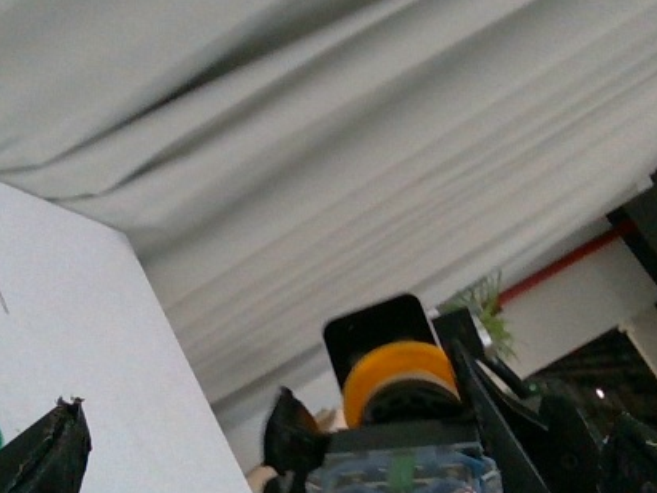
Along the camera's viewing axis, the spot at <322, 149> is 39.0 in out.
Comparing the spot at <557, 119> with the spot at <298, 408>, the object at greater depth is the spot at <557, 119>.
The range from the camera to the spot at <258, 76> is 28.3 in.
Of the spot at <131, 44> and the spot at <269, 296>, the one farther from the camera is the spot at <269, 296>.
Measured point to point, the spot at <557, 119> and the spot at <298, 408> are 51.6 in apart.
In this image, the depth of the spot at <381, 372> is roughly 7.6 in.
